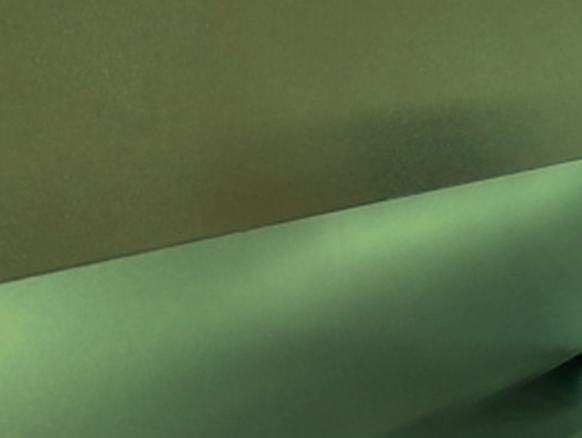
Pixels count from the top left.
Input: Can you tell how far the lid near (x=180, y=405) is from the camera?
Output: Approx. 18.0cm.
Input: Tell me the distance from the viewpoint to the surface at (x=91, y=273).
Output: Approx. 17.1cm.
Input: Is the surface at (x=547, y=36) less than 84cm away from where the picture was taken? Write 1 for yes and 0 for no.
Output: 1
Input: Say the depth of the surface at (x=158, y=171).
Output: Approx. 19.5cm.
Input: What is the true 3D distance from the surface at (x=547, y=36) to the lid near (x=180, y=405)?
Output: Approx. 22.5cm.
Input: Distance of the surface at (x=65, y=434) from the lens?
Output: Approx. 15.8cm.
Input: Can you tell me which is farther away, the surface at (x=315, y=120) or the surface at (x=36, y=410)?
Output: The surface at (x=315, y=120).
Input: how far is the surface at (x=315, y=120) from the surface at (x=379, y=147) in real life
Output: Approx. 2.7cm.
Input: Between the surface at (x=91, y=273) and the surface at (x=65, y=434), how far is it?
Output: Approx. 3.3cm.
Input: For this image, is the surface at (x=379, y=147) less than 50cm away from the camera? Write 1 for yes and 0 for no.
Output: 1
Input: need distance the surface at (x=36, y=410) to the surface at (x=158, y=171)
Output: Approx. 6.4cm.
